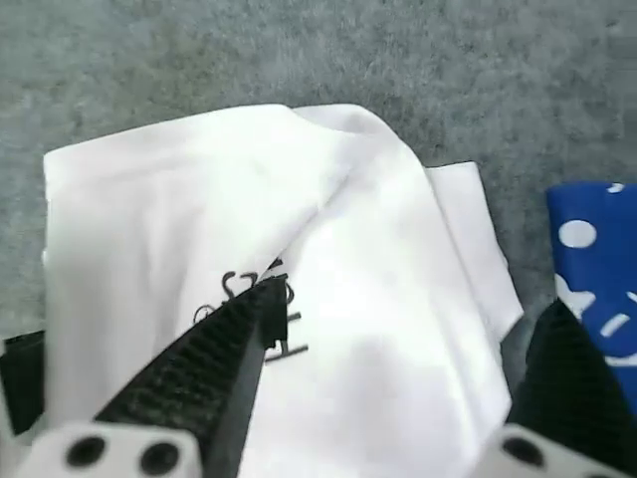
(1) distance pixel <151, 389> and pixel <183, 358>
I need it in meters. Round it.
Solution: ~0.01 m.
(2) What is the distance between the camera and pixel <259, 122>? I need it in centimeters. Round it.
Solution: ~18 cm.
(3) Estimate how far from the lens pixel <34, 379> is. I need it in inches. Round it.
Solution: ~6 in.
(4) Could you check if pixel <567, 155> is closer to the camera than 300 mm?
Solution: Yes.
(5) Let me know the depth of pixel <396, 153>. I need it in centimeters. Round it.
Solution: ~17 cm.
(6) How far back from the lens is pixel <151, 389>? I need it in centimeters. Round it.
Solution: ~9 cm.
